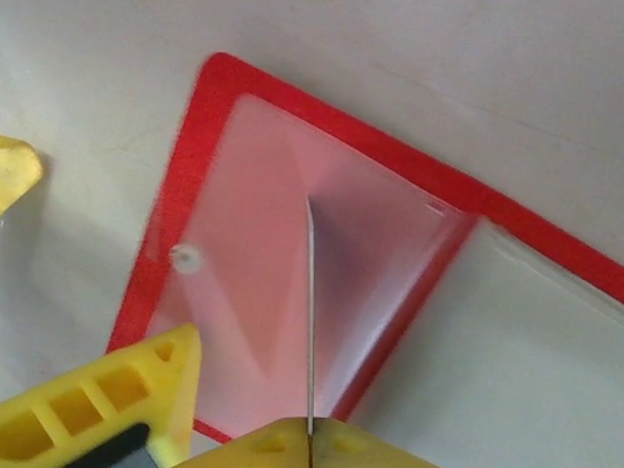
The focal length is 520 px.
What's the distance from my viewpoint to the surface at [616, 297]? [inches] about 4.3 inches
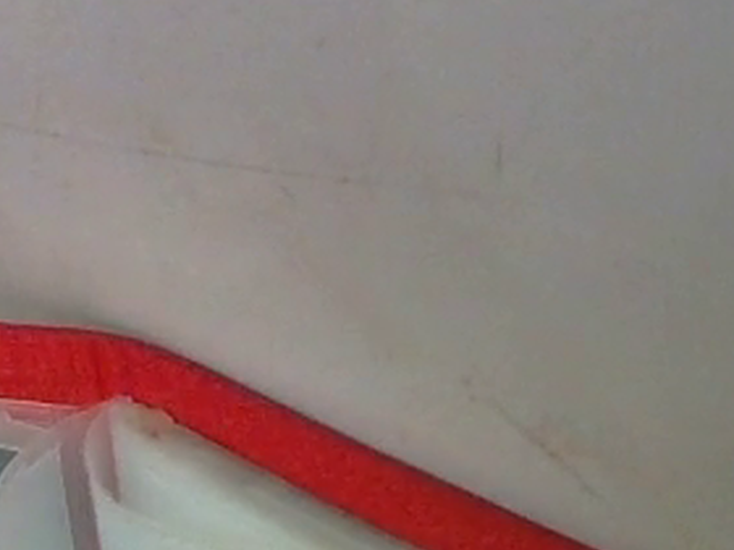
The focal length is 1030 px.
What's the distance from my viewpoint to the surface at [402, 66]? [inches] about 3.0 inches
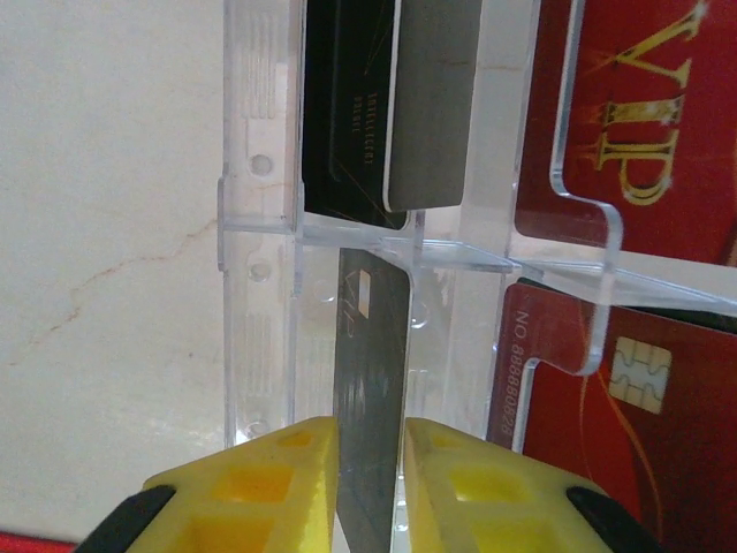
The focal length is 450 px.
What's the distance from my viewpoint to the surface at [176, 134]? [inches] about 5.9 inches
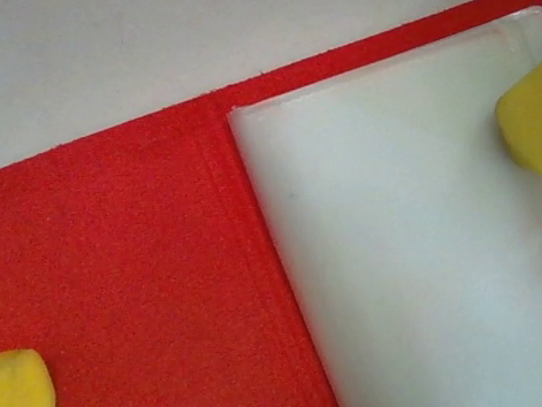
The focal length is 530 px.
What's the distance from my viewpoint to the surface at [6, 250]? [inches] about 3.9 inches
